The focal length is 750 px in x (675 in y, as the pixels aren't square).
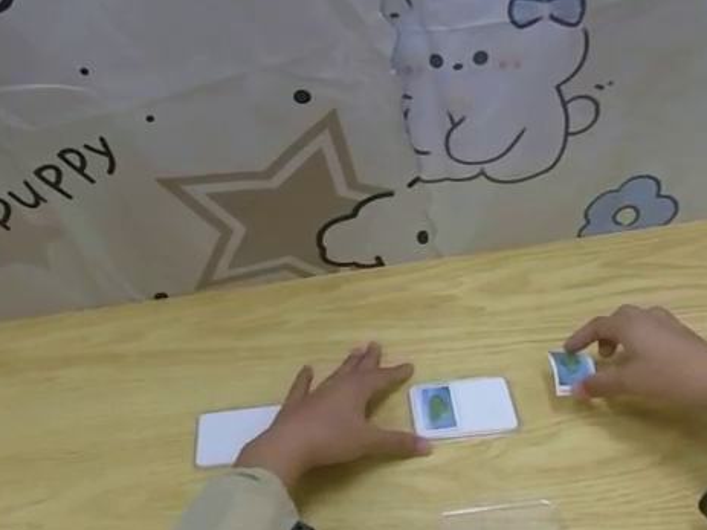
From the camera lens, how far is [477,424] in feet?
1.907

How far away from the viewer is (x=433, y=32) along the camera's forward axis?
1.849ft

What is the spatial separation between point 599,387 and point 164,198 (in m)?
0.386

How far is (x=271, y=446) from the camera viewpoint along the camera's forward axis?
1.654 ft

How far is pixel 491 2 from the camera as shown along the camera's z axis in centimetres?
54.4

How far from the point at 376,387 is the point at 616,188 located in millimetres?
299

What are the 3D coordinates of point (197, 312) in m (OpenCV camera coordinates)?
(-0.149, 0.050, 0.709)

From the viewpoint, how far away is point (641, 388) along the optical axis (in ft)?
1.672

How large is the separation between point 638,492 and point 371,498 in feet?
0.601

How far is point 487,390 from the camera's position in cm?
59.8

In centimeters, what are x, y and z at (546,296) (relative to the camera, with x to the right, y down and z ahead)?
(16.9, 3.1, 67.5)

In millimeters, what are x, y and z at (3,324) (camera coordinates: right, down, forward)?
(-355, 67, 740)

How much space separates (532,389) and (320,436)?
191 millimetres

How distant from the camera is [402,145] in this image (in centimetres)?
62.7

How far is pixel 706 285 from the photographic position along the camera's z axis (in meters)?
0.664

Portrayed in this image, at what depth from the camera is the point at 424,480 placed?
55.1 centimetres
